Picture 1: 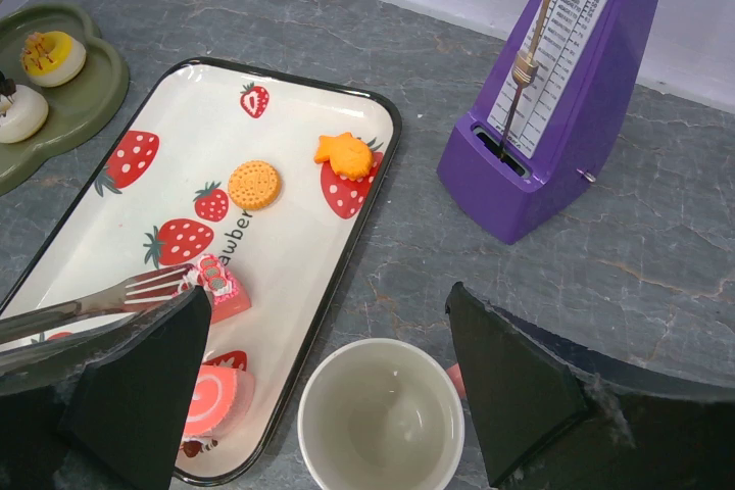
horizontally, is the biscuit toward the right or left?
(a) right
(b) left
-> (b) left
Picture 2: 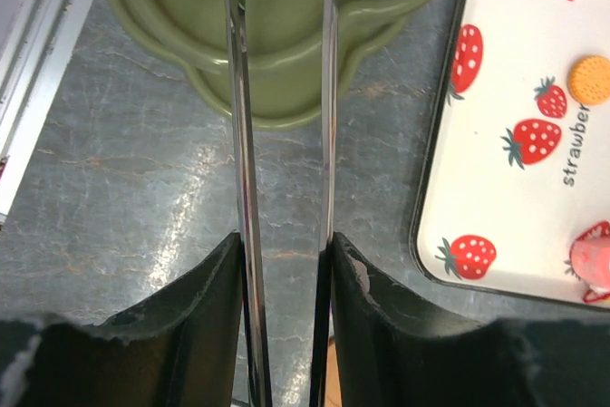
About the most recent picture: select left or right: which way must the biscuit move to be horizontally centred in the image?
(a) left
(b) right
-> (a) left
